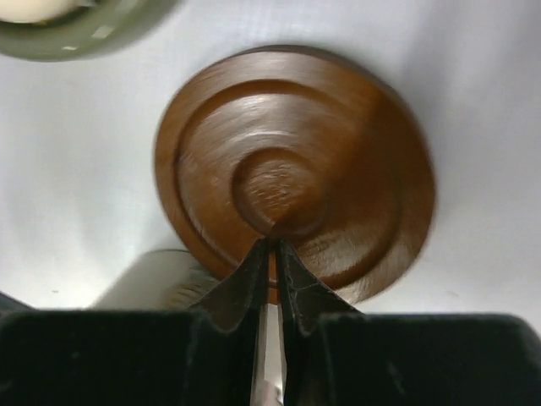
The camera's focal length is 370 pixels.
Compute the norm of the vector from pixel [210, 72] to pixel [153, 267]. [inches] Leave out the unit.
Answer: 3.9
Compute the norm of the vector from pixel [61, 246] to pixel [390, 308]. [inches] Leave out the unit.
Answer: 7.3
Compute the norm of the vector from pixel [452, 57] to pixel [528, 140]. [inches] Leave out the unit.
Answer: 1.4
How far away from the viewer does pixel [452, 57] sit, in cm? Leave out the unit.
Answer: 10.6
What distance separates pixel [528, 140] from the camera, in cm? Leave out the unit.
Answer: 11.1
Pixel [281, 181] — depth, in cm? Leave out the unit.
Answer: 14.0
